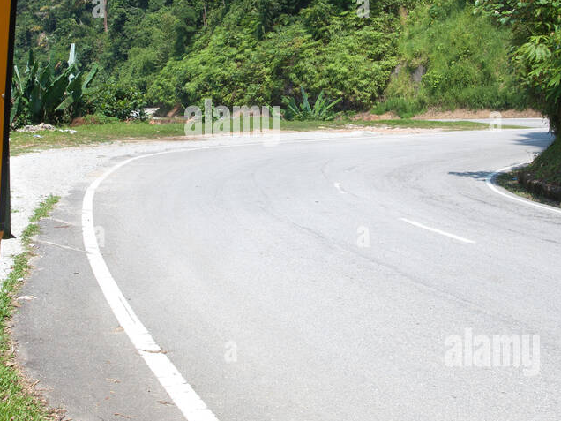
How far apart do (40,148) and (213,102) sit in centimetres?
3345

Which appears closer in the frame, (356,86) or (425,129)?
(425,129)

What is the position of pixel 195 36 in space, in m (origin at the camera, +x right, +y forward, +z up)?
(-7.09, 64.50, 14.49)

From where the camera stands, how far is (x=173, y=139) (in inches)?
1076

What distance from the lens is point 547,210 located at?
44.6ft

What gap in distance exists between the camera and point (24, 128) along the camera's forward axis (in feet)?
87.0

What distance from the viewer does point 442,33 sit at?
4693 cm

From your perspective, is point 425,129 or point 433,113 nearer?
point 425,129

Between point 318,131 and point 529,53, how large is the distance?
60.9 feet

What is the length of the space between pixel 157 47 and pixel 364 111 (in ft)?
92.8

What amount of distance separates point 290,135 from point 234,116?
2001cm

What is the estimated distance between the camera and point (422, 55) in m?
46.9

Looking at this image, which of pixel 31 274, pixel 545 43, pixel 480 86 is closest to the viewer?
pixel 31 274

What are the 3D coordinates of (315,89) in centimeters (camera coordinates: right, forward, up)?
(212, 4809, 743)

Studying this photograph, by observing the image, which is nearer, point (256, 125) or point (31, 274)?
point (31, 274)

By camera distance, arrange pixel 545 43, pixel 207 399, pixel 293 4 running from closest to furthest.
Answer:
1. pixel 207 399
2. pixel 545 43
3. pixel 293 4

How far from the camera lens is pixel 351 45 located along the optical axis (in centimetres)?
4853

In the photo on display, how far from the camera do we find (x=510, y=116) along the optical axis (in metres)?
42.3

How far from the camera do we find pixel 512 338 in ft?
20.7

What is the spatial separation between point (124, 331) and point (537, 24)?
1260 cm

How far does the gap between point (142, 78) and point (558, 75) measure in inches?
2227

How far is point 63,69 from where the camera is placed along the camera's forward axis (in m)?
28.8

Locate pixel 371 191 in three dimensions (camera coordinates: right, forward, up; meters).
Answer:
(1.71, 14.96, 0.36)
